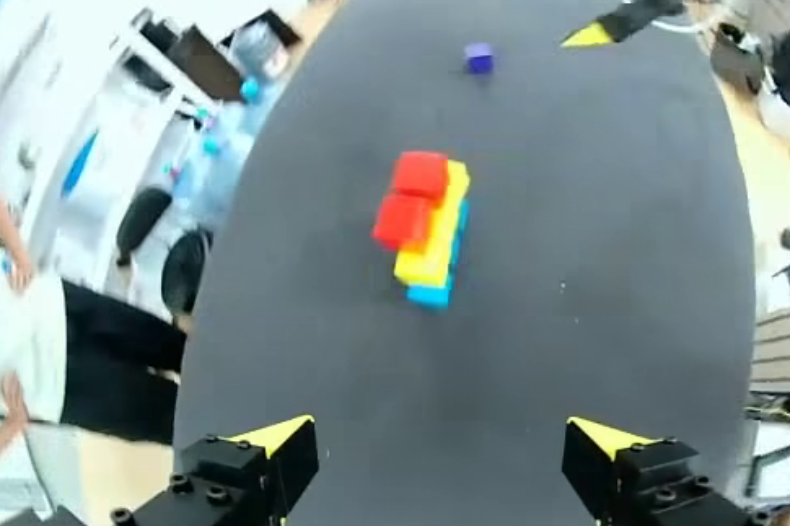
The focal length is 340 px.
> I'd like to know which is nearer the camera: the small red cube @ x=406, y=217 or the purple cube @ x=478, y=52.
I'd say the small red cube.
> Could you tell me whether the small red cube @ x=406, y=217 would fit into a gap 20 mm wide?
No
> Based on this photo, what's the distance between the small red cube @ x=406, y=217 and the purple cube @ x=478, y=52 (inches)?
It comes to 11.7 in.
